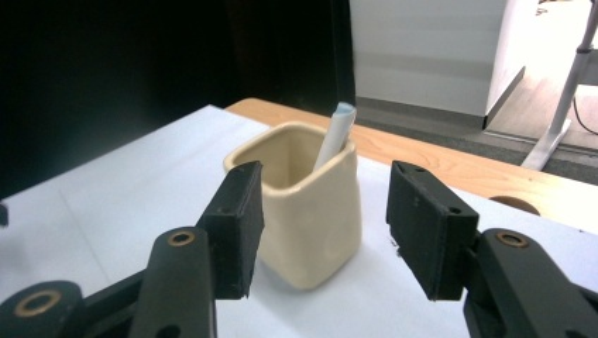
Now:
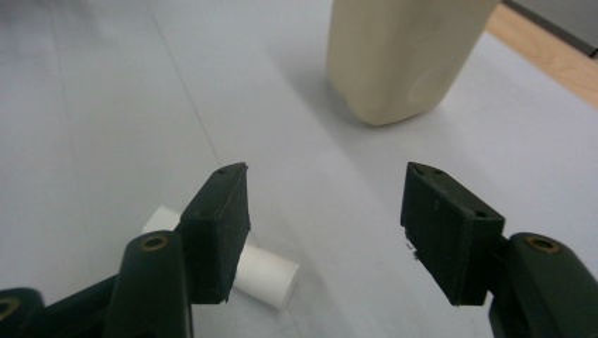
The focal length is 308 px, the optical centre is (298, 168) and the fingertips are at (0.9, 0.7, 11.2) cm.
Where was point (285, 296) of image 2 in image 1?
out of view
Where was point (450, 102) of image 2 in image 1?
[371, 236]
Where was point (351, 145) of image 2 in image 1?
[297, 316]
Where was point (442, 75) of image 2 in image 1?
[346, 228]
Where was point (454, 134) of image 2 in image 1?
[386, 267]
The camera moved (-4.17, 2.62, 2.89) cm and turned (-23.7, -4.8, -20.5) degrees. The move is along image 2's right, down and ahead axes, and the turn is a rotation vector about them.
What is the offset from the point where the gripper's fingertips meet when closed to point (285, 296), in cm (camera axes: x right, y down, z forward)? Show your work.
Match in image 1: out of view, so can't triangulate
Depth by eye ≈ 15.5 cm
Right of the camera = (x - centre x) · depth / focal length = (285 - 298) · 15.5 / 308 = -0.7 cm
Down from the camera = (y - centre y) · depth / focal length = (296 - 168) · 15.5 / 308 = 6.4 cm
From the fingertips = (right, down, depth) - fingertips = (-0.7, 6.4, 15.5) - (0.9, 0.7, 11.2) = (-1.6, 5.7, 4.3) cm
Is that point where the fingertips would close? no
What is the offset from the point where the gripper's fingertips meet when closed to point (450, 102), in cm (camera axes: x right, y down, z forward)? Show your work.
Match in image 1: (371, 236)
Lens distortion: small
Corrected for the turn = (371, 236) rotated by (23.7, 4.8, 20.5) degrees = (391, 136)
Disparity in x = 391 - 450 = -59 px
Pixels from centre = 391 - 298 = 93 px
Depth = (focal length · move right - pixels from centre · move ahead) / disparity = (308 · (-4.17) - 93 · 2.89) / (-59) = (-1284.36 - 268.77) / (-59) = -1553.13 / (-59) = 26.3 cm
Right of the camera = (x - centre x) · depth / focal length = (450 - 298) · 26.3 / 308 = 13.0 cm
Down from the camera = (y - centre y) · depth / focal length = (102 - 168) · 26.3 / 308 = -5.6 cm
From the fingertips = (right, down, depth) - fingertips = (13.0, -5.6, 26.3) - (0.9, 0.7, 11.2) = (12.1, -6.3, 15.1) cm
Is that point where the fingertips would close? no
